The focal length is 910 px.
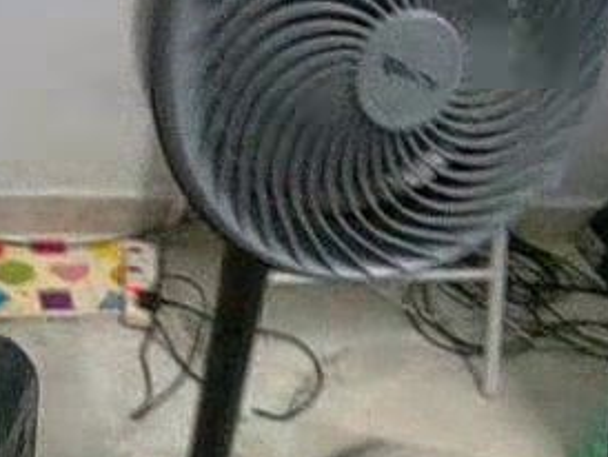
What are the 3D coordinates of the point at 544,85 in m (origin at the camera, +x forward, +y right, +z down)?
(0.517, 0.133, -0.077)

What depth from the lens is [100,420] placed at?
1.070 meters

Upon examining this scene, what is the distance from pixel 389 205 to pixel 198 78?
134 millimetres

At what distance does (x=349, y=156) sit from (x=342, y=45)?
0.194 feet

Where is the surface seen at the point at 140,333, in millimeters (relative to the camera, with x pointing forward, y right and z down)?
(1220, -222, 145)

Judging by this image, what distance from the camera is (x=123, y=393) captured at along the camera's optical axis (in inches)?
43.93

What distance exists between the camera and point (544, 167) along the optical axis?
0.534 meters

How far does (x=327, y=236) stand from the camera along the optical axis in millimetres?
504

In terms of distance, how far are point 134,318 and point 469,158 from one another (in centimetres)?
80.4

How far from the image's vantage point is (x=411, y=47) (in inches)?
18.46

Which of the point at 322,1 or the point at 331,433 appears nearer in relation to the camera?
the point at 322,1

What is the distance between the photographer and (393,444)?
1.163 metres

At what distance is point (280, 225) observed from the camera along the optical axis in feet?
1.614

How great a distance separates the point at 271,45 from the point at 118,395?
0.755 metres

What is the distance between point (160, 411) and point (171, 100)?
73.6 cm

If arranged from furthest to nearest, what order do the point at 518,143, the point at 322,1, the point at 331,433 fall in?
the point at 331,433 → the point at 518,143 → the point at 322,1

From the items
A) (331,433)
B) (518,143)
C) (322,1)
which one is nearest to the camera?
(322,1)

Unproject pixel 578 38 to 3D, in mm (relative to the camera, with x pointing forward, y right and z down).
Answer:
(511, 148, -101)

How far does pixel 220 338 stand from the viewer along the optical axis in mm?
680

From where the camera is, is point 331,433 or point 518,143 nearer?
point 518,143

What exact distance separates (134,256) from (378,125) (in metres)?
0.910

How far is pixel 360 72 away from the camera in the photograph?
0.464m
